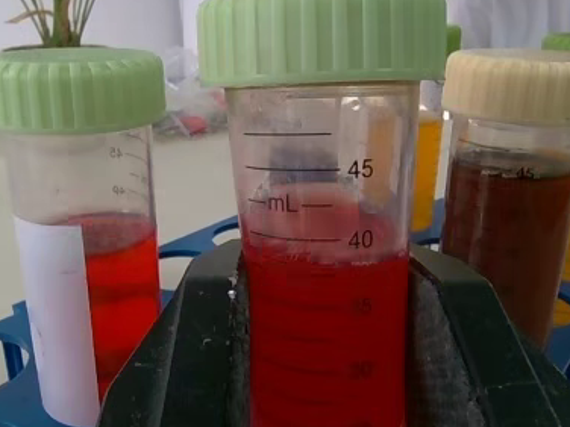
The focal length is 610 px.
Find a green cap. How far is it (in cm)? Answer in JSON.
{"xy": [314, 31], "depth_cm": 6.8}
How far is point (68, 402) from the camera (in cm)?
12.5
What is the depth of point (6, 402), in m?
0.133
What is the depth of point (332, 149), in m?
0.074
